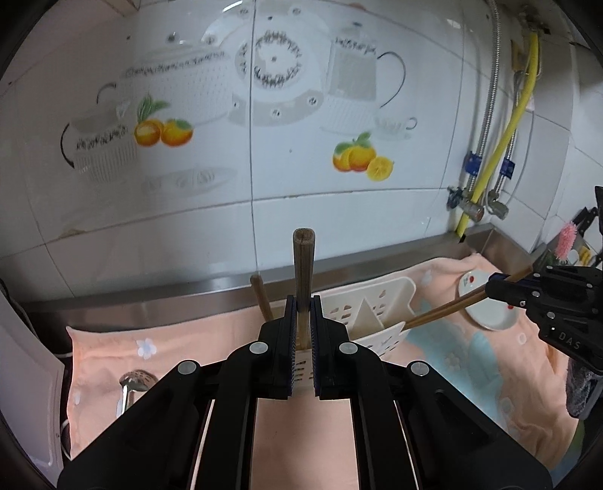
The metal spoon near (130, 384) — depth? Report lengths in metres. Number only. 0.217
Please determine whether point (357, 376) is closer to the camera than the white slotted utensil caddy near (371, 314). yes
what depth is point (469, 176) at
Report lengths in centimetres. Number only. 34.0
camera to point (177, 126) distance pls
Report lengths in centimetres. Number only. 18.7
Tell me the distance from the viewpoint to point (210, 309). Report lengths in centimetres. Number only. 30.3
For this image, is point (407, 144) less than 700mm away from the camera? yes
